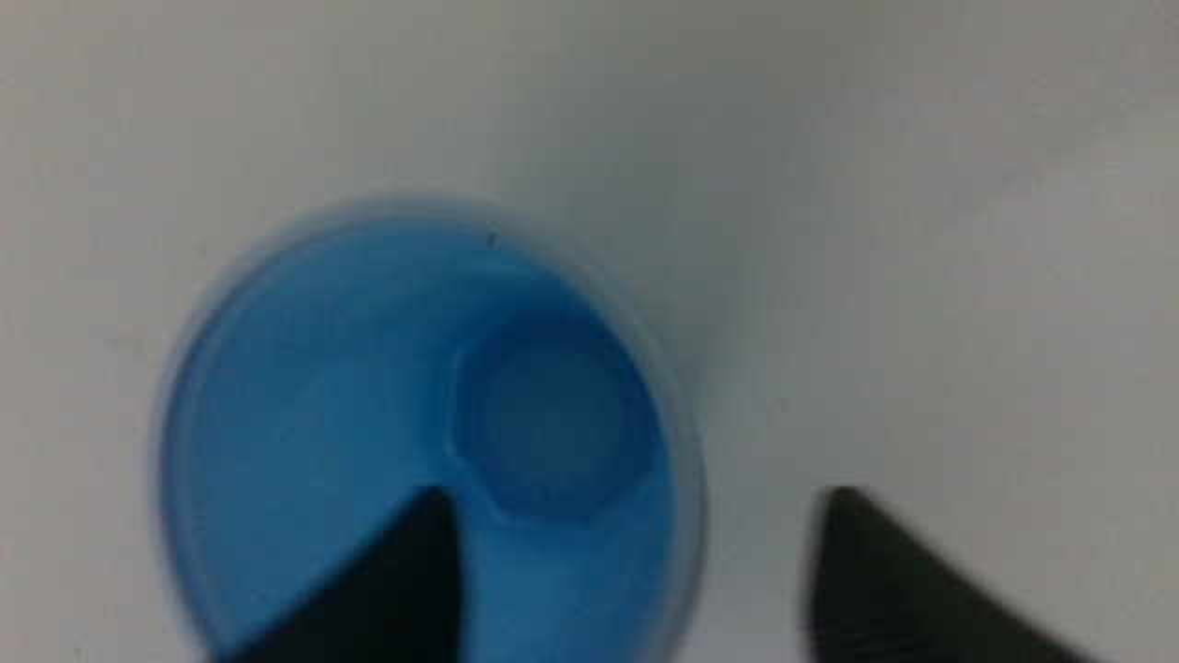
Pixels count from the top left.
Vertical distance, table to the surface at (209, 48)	0.000 m
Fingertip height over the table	0.052 m
